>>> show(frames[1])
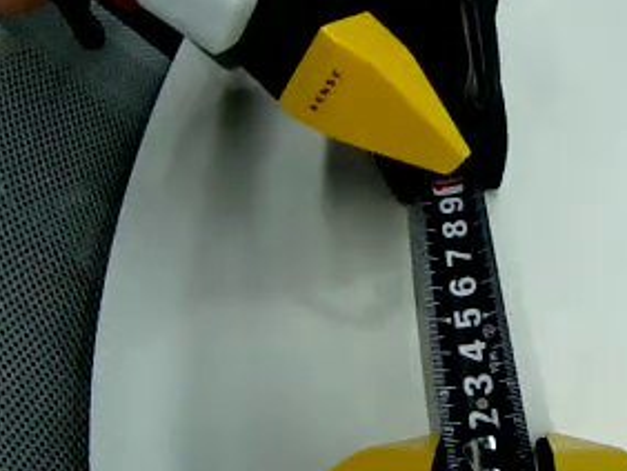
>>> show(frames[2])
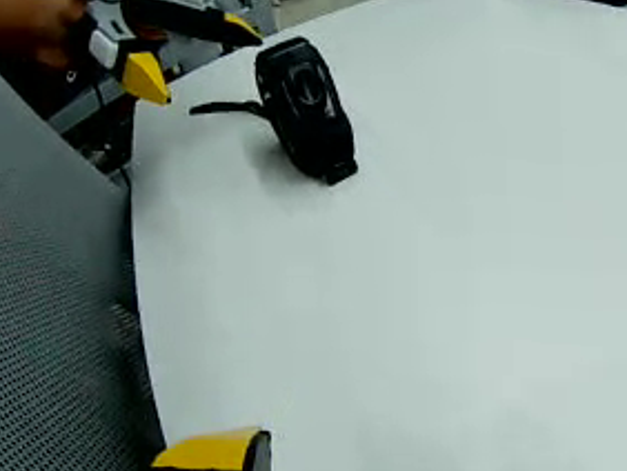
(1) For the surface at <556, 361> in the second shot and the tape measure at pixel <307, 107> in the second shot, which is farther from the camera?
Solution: the tape measure at pixel <307, 107> in the second shot
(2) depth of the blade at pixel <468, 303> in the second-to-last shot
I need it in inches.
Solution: The blade at pixel <468, 303> in the second-to-last shot sits about 5.1 inches away.
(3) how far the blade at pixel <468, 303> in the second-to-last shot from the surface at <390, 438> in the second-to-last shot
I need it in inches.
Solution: That's roughly 1.9 inches.
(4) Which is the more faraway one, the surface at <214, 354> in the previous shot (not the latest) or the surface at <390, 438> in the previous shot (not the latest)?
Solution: The surface at <214, 354> in the previous shot (not the latest) is the more distant one.
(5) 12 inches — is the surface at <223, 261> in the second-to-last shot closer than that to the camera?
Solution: Yes
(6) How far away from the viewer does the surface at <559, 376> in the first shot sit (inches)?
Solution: The camera is 4.7 inches from the surface at <559, 376> in the first shot.
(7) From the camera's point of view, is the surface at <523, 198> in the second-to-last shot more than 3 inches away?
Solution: Yes
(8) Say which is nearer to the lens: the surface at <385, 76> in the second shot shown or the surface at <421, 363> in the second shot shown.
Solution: Closer: the surface at <421, 363> in the second shot shown
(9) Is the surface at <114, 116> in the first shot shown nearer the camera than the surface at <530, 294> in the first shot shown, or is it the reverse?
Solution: The closer one is the surface at <530, 294> in the first shot shown.
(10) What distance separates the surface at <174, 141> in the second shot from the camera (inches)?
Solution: About 18.6 inches from the camera.
